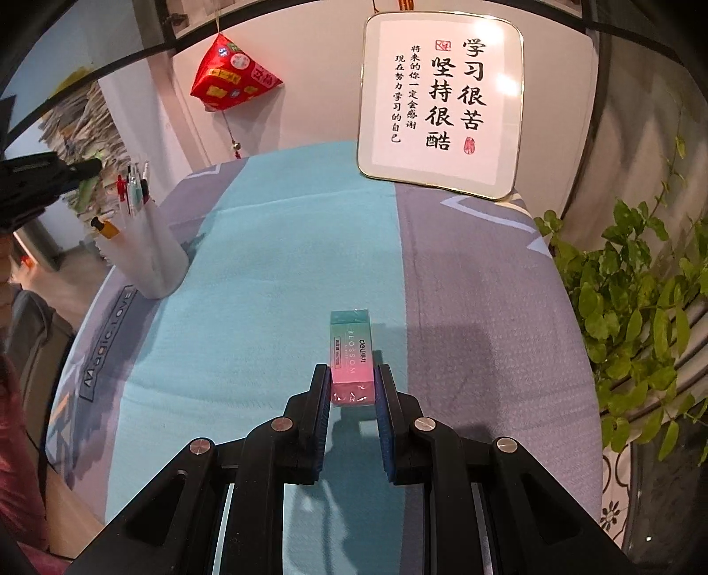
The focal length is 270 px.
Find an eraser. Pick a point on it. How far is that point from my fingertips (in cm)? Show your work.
Where the fingertips would meet: pixel (354, 377), depth: about 12.9 cm
Eraser: pixel (350, 328), depth: about 13.4 cm
Ahead = object depth - fingertip depth = 13.4 - 12.9 = 0.5 cm
Right of the fingertips: about -0.2 cm
Down from the fingertips: about -2.4 cm
Total distance = sqrt(ahead^2 + right^2 + down^2) = sqrt(0.5^2 + (-0.2)^2 + (-2.4)^2) = 2.5 cm
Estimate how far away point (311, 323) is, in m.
0.206
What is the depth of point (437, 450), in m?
0.065
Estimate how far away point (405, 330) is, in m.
0.192
